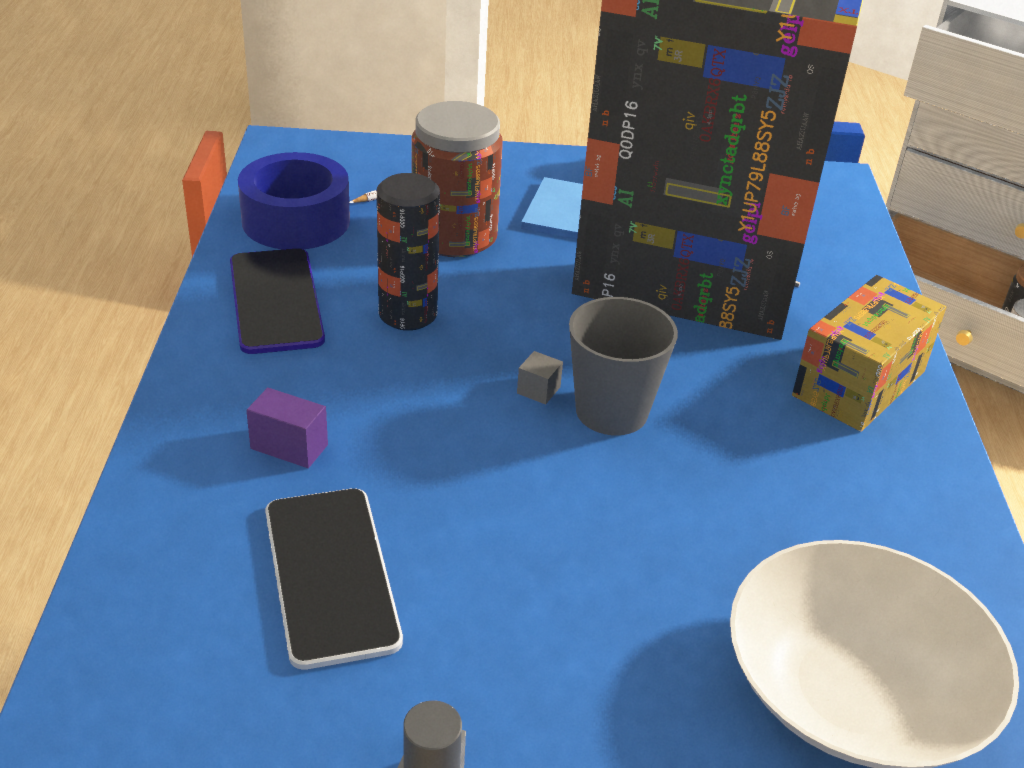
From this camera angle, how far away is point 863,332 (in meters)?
1.005

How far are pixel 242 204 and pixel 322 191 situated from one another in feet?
0.297

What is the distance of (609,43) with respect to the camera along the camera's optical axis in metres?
0.992

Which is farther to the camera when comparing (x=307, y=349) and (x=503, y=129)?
(x=503, y=129)

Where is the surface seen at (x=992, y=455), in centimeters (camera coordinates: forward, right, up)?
(222.1, 87.2, -13.0)

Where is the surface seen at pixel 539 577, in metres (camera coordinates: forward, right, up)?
(0.874, 0.020, -0.138)

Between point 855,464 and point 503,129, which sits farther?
point 503,129

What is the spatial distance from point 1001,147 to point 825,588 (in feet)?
5.089

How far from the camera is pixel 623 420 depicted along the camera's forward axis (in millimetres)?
985

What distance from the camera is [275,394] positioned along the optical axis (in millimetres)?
951

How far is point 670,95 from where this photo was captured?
1003mm

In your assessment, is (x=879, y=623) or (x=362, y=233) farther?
(x=362, y=233)

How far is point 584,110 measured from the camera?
3.208 m

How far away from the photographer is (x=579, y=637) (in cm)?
83.3

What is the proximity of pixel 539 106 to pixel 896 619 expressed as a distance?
8.323ft

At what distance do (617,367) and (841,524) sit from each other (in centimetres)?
20.8

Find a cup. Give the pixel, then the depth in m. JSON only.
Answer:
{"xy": [617, 381], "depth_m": 0.951}

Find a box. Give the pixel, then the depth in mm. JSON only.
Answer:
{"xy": [867, 351], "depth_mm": 985}

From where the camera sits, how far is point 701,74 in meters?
0.985
